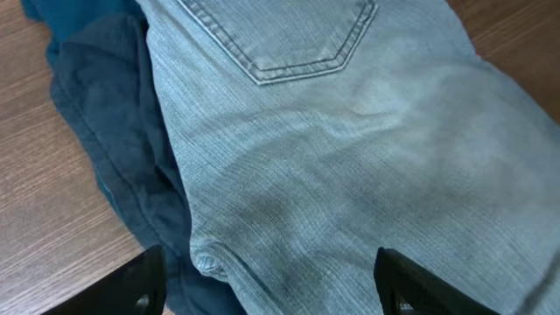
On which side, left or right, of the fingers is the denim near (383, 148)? right
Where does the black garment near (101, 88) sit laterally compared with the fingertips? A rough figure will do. left: 12 centimetres
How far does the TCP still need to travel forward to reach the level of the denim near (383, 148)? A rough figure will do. 9 centimetres
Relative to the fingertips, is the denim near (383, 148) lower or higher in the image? higher
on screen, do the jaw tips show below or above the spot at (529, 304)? above
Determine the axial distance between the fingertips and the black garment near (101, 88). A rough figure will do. 12 centimetres
